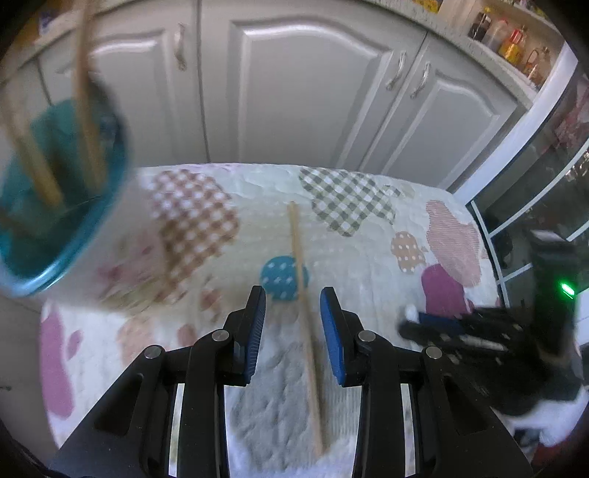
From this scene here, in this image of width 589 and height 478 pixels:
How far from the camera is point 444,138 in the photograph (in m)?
0.529

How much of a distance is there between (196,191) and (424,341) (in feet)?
0.855

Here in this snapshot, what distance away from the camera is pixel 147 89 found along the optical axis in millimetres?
342

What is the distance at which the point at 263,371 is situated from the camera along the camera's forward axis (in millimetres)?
156

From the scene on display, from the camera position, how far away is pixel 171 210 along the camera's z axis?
0.205 m

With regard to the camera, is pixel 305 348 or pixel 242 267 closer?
pixel 305 348

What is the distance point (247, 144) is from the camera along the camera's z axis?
1.814 ft

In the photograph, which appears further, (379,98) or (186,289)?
(379,98)

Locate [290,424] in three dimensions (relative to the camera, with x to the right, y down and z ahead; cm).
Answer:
(-0.1, 14.6, 13.7)

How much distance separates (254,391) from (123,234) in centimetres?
14.4

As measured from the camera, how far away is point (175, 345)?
152mm

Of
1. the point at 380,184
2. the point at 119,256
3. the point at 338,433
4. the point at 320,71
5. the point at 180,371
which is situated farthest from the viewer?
the point at 320,71

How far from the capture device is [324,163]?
0.640 meters

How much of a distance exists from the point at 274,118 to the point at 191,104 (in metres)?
0.201

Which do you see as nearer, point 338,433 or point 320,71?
point 338,433

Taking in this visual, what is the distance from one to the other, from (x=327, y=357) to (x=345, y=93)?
0.511 m

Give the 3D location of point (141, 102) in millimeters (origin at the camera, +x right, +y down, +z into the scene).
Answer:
(-349, -321, 368)

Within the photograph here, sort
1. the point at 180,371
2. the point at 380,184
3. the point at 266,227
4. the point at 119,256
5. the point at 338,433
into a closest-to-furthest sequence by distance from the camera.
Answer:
the point at 180,371
the point at 119,256
the point at 338,433
the point at 266,227
the point at 380,184

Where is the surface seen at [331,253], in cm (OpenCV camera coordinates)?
(3.8, 1.2, 21.3)

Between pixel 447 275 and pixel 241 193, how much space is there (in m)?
0.256

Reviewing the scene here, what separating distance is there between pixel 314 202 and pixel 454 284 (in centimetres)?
19.8

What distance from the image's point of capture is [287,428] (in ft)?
0.442

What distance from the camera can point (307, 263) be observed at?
0.203 m
